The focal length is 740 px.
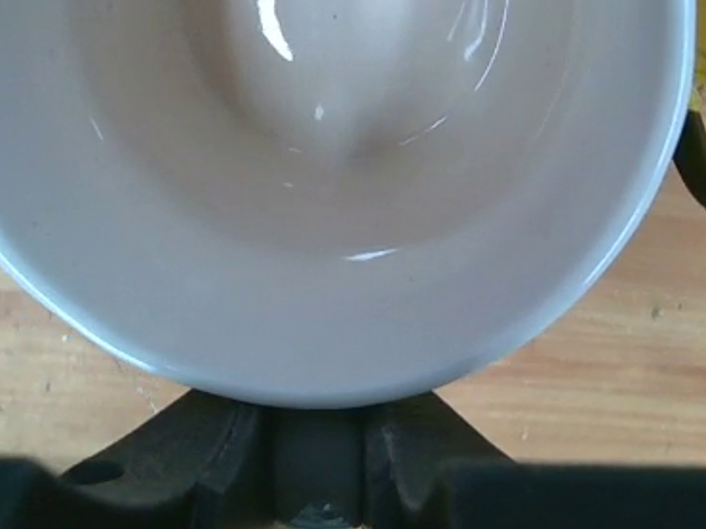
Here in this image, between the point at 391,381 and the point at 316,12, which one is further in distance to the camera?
the point at 316,12

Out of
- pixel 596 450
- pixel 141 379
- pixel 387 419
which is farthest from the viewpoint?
pixel 596 450

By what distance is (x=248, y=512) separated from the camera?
80 millimetres

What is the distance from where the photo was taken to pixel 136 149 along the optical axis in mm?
113

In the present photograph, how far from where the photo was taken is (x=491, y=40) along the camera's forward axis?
0.129 meters

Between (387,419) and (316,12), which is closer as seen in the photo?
(387,419)

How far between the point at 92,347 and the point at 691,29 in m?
0.218

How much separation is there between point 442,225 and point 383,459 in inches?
1.75

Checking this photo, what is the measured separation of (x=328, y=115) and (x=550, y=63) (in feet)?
0.151

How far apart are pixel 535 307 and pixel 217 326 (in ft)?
0.136

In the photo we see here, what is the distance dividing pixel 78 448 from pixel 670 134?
0.761 ft

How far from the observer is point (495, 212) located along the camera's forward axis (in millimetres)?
107

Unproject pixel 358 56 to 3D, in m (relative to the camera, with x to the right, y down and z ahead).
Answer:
(0.001, -0.039, 0.138)

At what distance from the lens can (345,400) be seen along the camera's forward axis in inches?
3.71

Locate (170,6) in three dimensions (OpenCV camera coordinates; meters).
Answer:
(-0.031, -0.044, 0.125)

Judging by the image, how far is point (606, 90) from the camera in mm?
92

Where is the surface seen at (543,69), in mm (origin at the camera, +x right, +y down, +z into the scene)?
(29, -30, 111)

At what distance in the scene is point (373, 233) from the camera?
119 millimetres

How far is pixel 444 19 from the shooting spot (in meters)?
0.134

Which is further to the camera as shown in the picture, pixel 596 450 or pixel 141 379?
pixel 596 450

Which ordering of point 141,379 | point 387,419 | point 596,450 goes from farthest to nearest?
point 596,450
point 141,379
point 387,419

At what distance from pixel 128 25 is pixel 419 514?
0.324ft

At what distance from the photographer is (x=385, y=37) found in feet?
0.448
